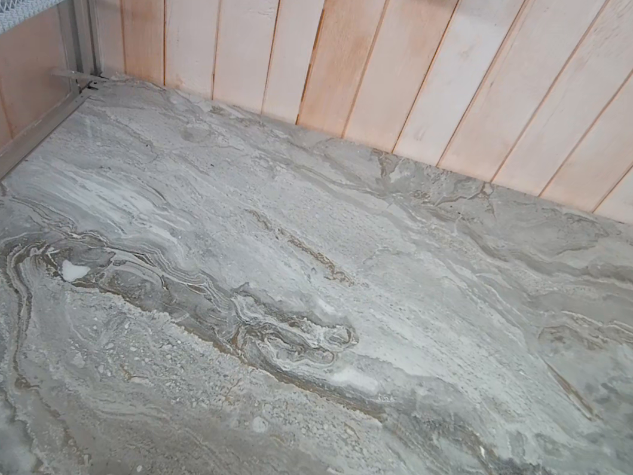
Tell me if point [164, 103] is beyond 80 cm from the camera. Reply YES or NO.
NO
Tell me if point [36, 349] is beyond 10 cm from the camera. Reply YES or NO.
YES
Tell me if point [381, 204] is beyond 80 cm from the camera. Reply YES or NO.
NO
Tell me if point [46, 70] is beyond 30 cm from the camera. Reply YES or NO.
YES
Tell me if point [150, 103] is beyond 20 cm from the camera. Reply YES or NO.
YES
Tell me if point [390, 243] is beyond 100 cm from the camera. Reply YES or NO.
NO
